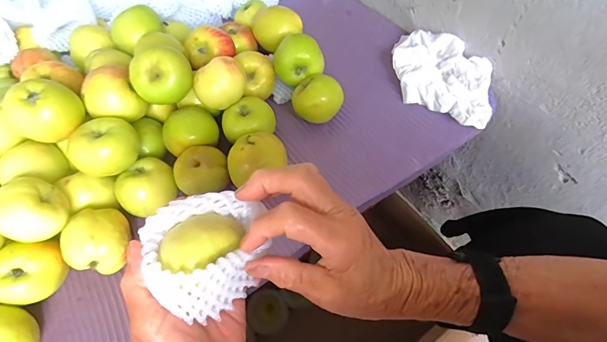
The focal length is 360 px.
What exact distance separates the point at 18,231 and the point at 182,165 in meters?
0.156

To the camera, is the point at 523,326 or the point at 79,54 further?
the point at 79,54

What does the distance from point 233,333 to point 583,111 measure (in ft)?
1.372

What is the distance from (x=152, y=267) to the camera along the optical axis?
0.752 ft

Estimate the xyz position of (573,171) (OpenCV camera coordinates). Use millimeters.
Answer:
(329, 1, 442)

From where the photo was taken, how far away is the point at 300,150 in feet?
1.455

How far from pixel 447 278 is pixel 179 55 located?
33.9 cm

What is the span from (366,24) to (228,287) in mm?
477

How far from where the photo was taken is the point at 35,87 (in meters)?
0.352

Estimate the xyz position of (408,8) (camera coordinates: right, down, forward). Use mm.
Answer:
(151, -235, 524)

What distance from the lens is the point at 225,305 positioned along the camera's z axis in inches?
9.28

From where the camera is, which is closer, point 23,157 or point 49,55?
point 23,157

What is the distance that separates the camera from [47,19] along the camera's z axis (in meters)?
0.518

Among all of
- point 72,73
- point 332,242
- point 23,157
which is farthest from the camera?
point 72,73

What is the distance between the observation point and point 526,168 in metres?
0.501

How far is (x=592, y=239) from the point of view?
0.345 metres

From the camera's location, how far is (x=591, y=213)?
0.451m

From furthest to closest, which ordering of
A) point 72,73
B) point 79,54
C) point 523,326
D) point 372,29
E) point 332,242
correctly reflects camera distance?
1. point 372,29
2. point 79,54
3. point 72,73
4. point 523,326
5. point 332,242

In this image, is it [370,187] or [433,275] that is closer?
[433,275]

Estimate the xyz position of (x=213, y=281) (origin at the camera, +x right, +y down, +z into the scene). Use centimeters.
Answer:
(-5.5, 6.8, 22.4)

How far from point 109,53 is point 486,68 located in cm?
46.2

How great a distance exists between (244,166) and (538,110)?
356 millimetres

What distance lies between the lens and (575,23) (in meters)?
0.349
